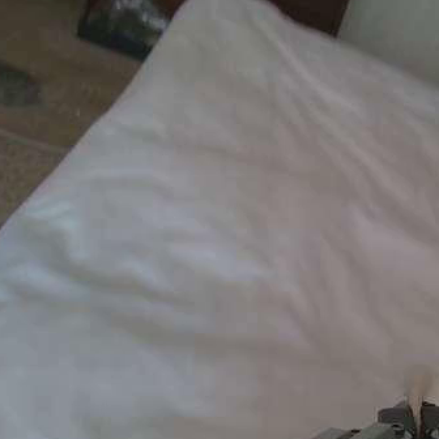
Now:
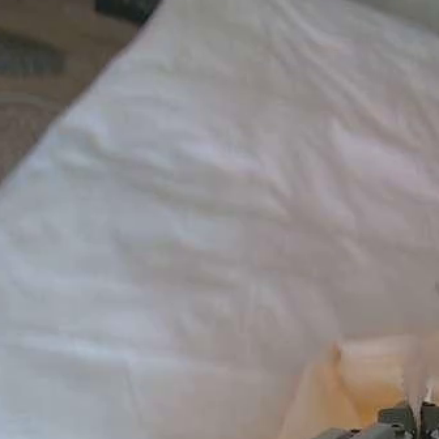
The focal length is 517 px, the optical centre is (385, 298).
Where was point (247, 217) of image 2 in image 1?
[260, 355]
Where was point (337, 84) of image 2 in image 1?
[351, 154]
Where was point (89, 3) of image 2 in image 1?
[70, 28]
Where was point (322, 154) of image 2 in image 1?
[343, 253]
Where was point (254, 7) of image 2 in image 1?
[257, 58]
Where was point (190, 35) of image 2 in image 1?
[187, 94]
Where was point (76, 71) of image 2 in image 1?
[52, 101]
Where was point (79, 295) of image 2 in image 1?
out of view
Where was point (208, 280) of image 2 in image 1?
out of view
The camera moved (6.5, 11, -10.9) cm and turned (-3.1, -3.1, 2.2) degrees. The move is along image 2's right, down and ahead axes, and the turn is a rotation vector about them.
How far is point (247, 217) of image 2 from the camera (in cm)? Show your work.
Same point in image 1: (260, 355)
Lens distortion: small
Corrected for the turn = (260, 355) rotated by (3.1, 3.1, -2.2) degrees = (291, 330)
Shift in y = 330 - 217 = 113 px
Pixels from centre = 330 - 298 = 32 px
Depth = (focal length * move down - pixels from centre * move ahead) / shift = (517 * 11 - 32 * (-10.9)) / 113 = (5687 - (-348.8)) / 113 = 6035.8 / 113 = 53.4 cm
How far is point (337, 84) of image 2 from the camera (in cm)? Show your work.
Same point in image 1: (351, 154)
Lens distortion: small
Corrected for the turn = (351, 154) rotated by (3.1, 3.1, -2.2) degrees = (373, 125)
Shift in y = 125 - 84 = 41 px
Pixels from centre = 125 - 298 = -173 px
Depth = (focal length * move down - pixels from centre * move ahead) / shift = (517 * 11 - (-173) * (-10.9)) / 41 = (5687 - 1885.7) / 41 = 3801.3 / 41 = 92.7 cm
